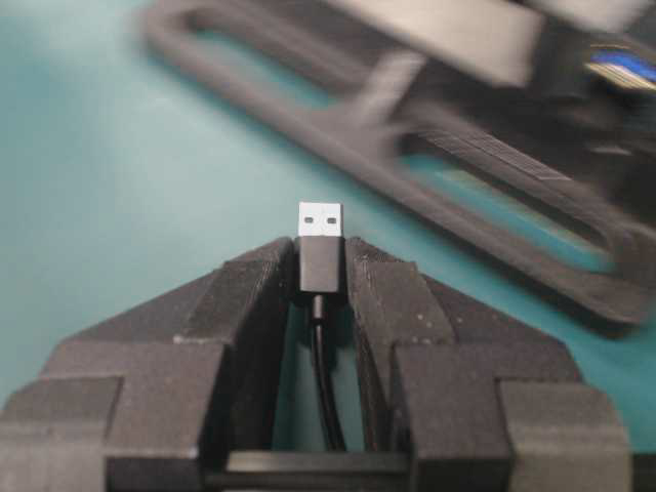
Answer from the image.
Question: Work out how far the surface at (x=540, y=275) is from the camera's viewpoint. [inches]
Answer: 7.0 inches

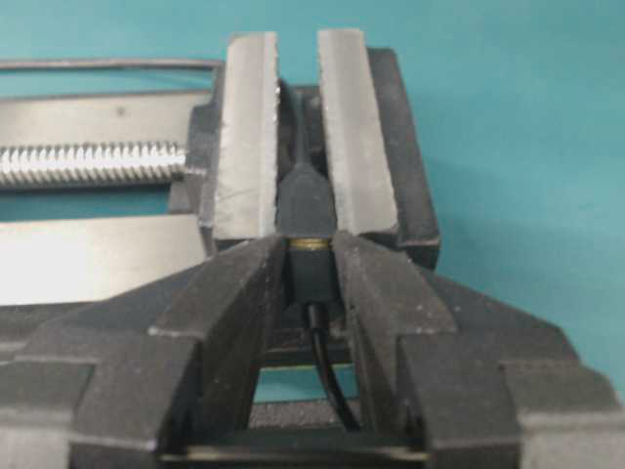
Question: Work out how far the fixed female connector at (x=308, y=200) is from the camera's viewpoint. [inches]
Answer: 7.4 inches

